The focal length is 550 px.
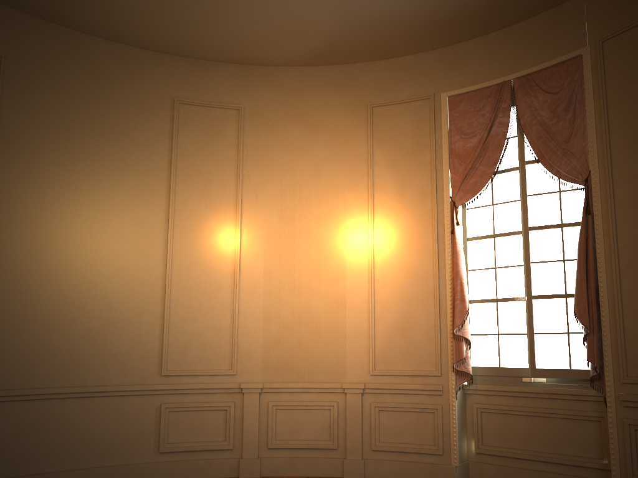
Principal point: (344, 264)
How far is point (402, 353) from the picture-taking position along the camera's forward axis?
536 centimetres

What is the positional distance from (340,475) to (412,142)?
3368 millimetres

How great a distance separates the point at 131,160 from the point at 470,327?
3709 millimetres

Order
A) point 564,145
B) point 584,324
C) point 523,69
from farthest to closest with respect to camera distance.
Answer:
point 523,69 > point 564,145 > point 584,324

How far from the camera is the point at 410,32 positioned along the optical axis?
5.36m

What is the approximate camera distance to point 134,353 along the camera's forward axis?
206 inches

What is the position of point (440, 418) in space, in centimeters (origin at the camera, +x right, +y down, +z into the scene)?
(88, 143, 511)

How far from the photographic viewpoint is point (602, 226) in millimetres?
4445

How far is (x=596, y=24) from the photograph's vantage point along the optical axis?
464 cm

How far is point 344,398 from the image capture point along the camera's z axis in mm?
5440

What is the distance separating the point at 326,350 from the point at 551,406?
7.01 feet

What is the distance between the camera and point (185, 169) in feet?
18.5

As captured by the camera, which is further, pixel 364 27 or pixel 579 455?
pixel 364 27

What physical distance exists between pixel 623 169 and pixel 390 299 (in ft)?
7.67

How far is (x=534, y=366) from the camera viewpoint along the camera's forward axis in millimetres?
4814

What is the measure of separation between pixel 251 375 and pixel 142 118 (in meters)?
2.80

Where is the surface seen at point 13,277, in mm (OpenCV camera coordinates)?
(-2845, 110, 4747)

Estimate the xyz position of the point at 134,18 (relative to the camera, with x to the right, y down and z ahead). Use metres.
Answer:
(-1.96, -2.29, 5.14)

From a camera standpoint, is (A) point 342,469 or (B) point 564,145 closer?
(B) point 564,145

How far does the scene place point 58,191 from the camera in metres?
5.06

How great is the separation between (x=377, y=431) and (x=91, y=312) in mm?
2902

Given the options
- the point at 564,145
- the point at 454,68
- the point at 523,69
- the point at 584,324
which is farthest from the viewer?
the point at 454,68

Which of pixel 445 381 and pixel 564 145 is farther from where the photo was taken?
pixel 445 381
